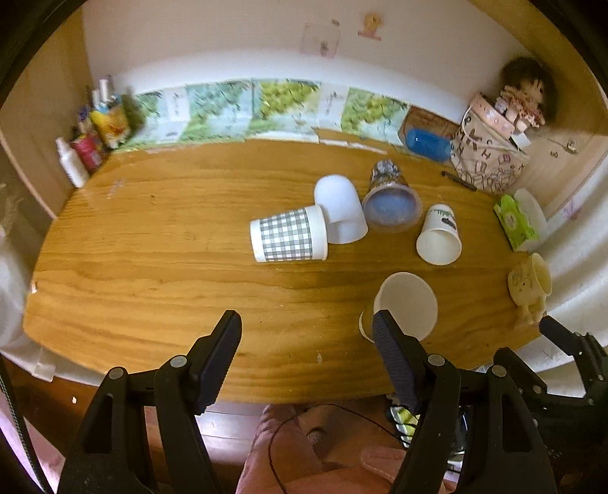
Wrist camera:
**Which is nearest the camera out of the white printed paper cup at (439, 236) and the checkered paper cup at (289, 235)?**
Looking at the white printed paper cup at (439, 236) and the checkered paper cup at (289, 235), what sits nearer the lens is the checkered paper cup.

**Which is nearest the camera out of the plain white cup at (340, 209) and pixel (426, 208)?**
Looking at the plain white cup at (340, 209) and pixel (426, 208), what sits nearer the lens is the plain white cup at (340, 209).

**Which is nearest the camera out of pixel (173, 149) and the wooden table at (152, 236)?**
Looking at pixel (173, 149) and the wooden table at (152, 236), what sits nearer the lens is the wooden table at (152, 236).

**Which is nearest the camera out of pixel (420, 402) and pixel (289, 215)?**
Looking at pixel (420, 402) and pixel (289, 215), what sits nearer the lens is pixel (420, 402).

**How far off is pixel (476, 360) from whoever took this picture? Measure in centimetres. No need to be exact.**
Seen from the camera, pixel (476, 360) lies at a depth of 27 cm.

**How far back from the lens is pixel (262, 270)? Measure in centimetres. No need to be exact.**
The depth of pixel (262, 270) is 30 cm.

